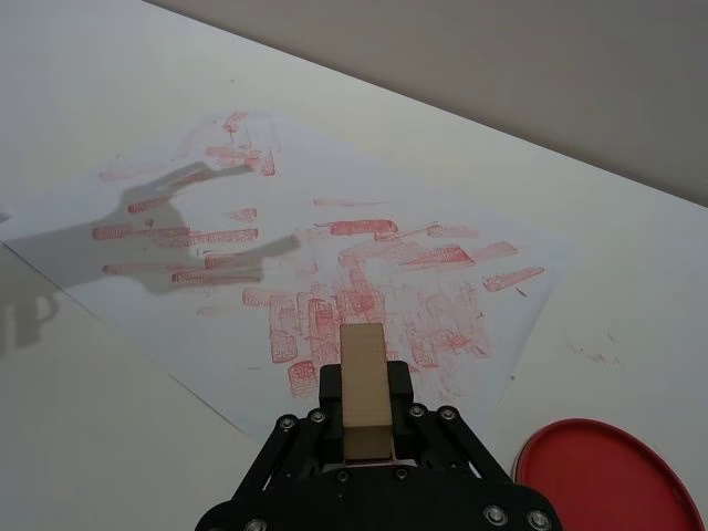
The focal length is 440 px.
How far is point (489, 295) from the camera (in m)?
0.24
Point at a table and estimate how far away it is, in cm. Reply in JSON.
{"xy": [112, 387], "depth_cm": 18.9}
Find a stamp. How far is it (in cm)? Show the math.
Location: (364, 371)
Edge pixels: (340, 393), (389, 392)
Size in pixels = √((389 − 340)² + (393 − 392)²) = 49 px
Real size ≈ 1.7 cm
Depth = focal length × real size / size in pixels = 440 × 1.7 / 49 = 15.3 cm
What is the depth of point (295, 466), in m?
0.12
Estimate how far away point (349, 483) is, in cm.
10.7
